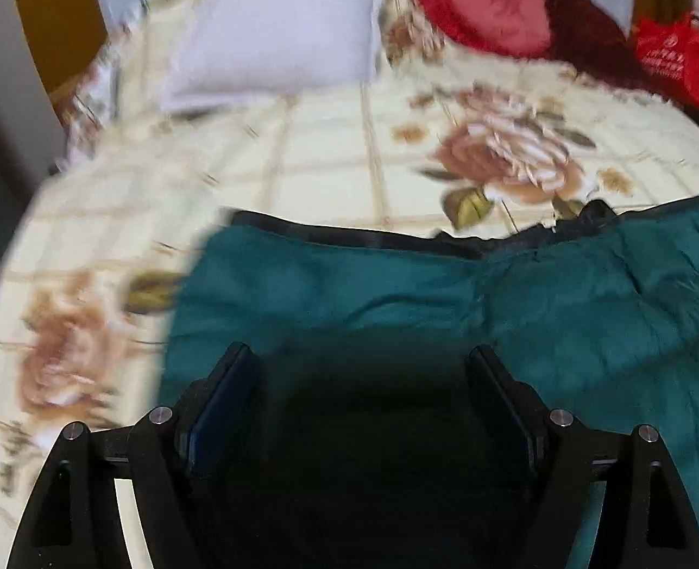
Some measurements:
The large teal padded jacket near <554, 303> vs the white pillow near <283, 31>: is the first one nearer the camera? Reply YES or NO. YES
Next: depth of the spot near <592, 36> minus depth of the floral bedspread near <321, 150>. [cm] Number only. 24.6
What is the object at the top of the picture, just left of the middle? A white pillow
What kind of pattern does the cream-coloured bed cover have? It has large brownish-pink flowers with leaves over a grid of tan lines.
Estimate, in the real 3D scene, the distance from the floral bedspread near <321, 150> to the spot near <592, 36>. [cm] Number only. 99.0
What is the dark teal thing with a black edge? It looks like a piece of fabric or a garment with a black band along its top edge.
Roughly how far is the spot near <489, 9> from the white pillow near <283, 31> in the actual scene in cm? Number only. 57.2
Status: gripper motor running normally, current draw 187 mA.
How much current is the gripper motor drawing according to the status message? The gripper motor is drawing 187 mA.
